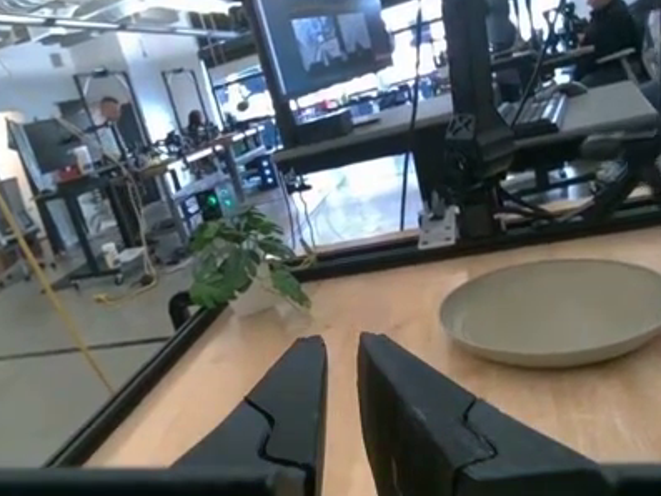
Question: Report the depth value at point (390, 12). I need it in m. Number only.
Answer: 1.6

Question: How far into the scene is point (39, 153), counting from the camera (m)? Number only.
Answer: 4.2

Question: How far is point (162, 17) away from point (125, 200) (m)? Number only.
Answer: 1.8

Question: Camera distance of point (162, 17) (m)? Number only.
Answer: 4.7

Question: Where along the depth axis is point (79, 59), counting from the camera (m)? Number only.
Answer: 4.7

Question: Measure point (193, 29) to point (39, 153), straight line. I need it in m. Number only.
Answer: 1.8

